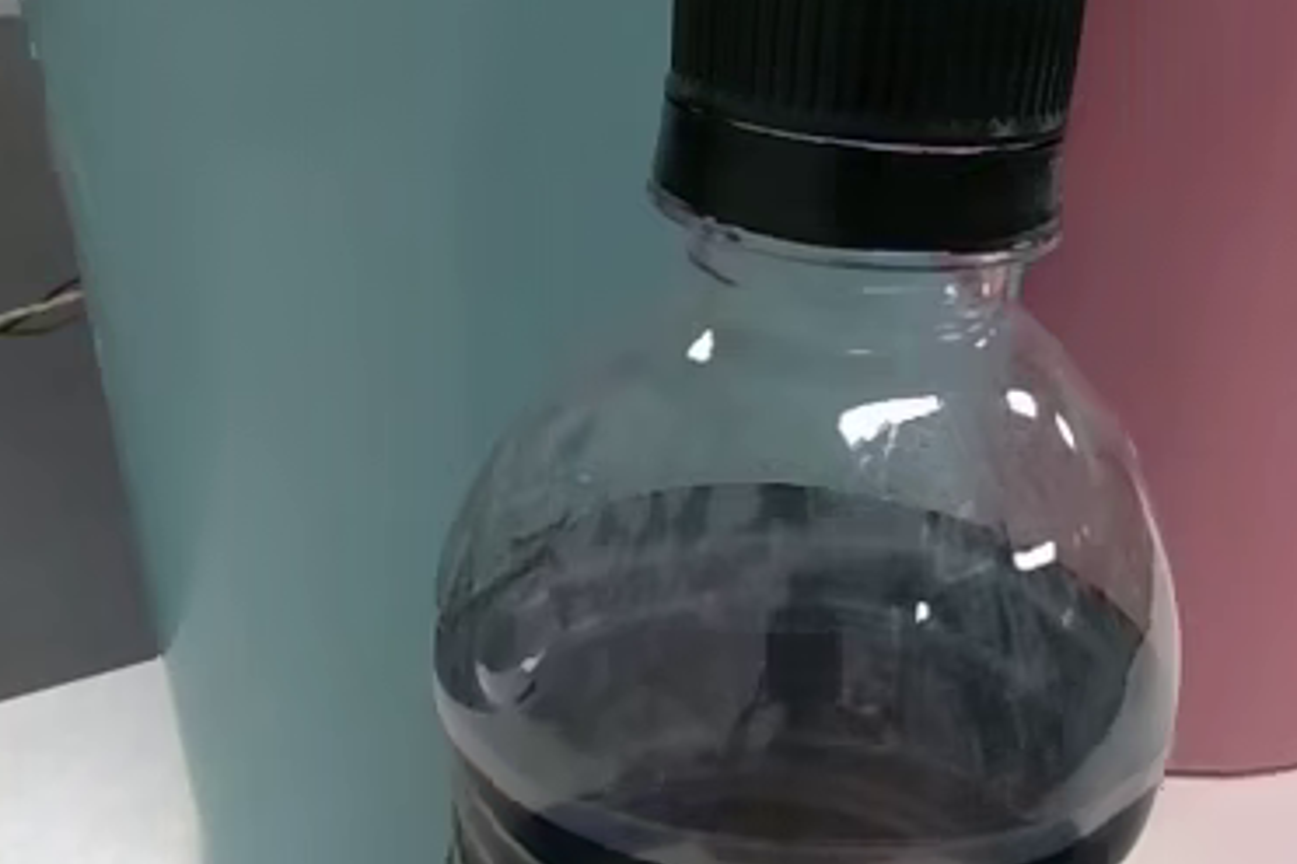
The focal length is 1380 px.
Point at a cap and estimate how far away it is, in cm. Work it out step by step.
Pixel: (805, 64)
Endpoints: (671, 48), (1071, 91)
Apparent span = √((1071 - 671)² + (91 - 48)²) = 402 px
Actual span ≈ 2.9 cm
Depth = focal length × actual span / apparent span = 1380 × 2.9 / 402 = 10.0 cm
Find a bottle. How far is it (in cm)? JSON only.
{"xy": [805, 732], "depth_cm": 10.2}
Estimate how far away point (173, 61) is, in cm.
15.8
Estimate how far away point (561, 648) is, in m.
0.108
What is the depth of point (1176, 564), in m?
0.287
